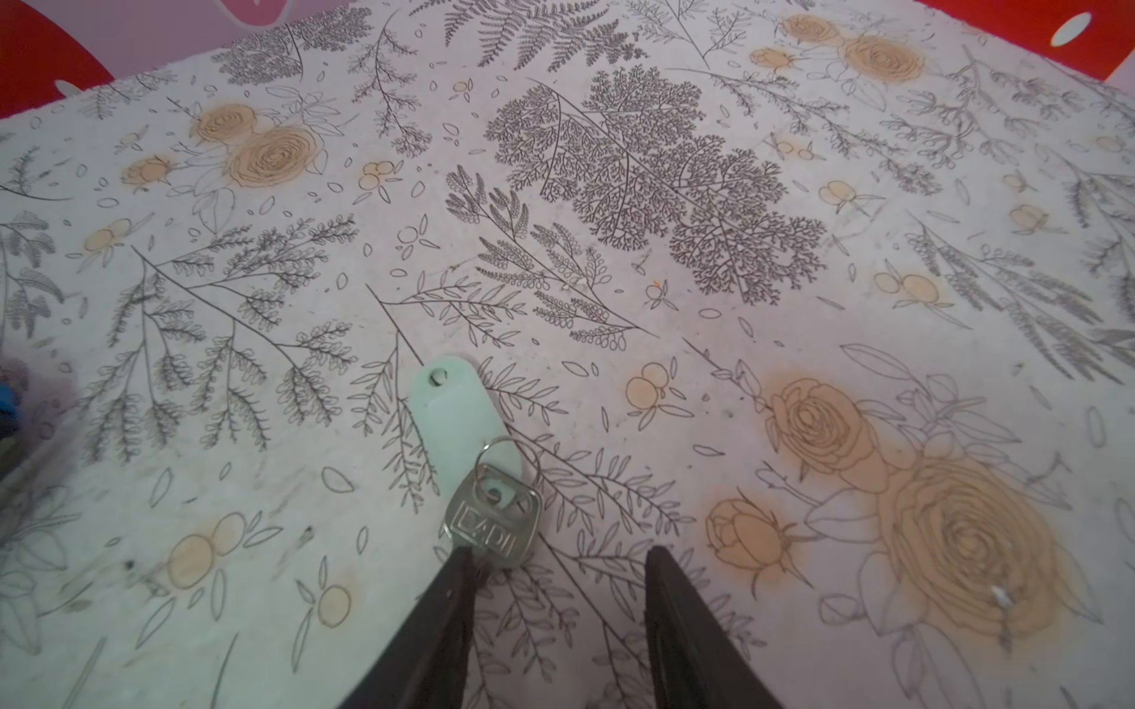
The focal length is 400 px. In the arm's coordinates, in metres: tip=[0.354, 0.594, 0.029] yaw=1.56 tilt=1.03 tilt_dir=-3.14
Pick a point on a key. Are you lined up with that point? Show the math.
Key: pixel (486, 525)
Spot straight below the gripper: (557, 575)
Gap right in the image ~ -0.018 m
Gap up in the image ~ 0.010 m
Image right, in the arm's axes = (cos(yaw), sin(yaw)) = (cos(1.56), sin(1.56)) = (0.011, 1.000)
Image up, in the arm's axes = (-sin(yaw), cos(yaw)) = (-1.000, 0.011)
Move = gap right * image right + gap up * image up = -0.018 * (0.011, 1.000) + 0.010 * (-1.000, 0.011) = (-0.010, -0.018) m
Goal = tip + move = (0.354, 0.594) + (-0.010, -0.018) = (0.344, 0.576) m
Distance to move = sqrt((-0.010)**2 + (-0.018)**2) = 0.021 m
Lined up (within 0.02 m)? 0.021 >= 0.02, so no
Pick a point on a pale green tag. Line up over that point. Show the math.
Pale green tag: pixel (459, 422)
Spot straight below the gripper: (557, 575)
Gap right in the image ~ -0.029 m
Gap up in the image ~ 0.037 m
Image right, in the arm's axes = (cos(yaw), sin(yaw)) = (cos(1.56), sin(1.56)) = (0.011, 1.000)
Image up, in the arm's axes = (-sin(yaw), cos(yaw)) = (-1.000, 0.011)
Move = gap right * image right + gap up * image up = -0.029 * (0.011, 1.000) + 0.037 * (-1.000, 0.011) = (-0.037, -0.029) m
Goal = tip + move = (0.354, 0.594) + (-0.037, -0.029) = (0.317, 0.565) m
Distance to move = sqrt((-0.037)**2 + (-0.029)**2) = 0.047 m
Lined up already (within 0.02 m)? 0.047 >= 0.02, so no
